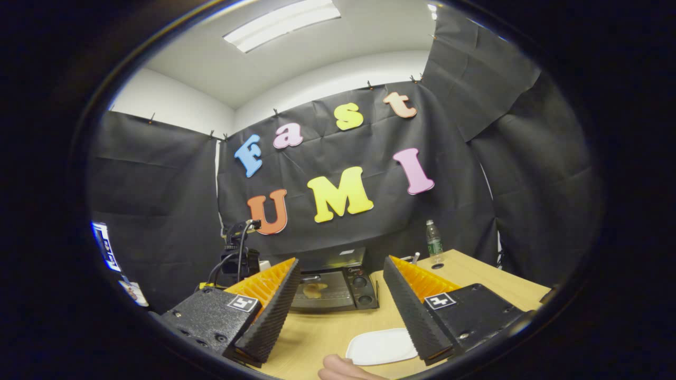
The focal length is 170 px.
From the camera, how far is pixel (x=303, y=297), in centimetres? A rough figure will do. 46 cm.
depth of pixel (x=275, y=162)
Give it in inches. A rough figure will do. 44 in.
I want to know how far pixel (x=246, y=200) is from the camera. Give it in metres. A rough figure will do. 1.11 m.
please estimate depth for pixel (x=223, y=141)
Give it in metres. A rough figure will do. 1.26 m.
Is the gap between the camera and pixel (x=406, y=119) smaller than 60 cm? No.
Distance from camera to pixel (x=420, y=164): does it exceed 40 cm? Yes.
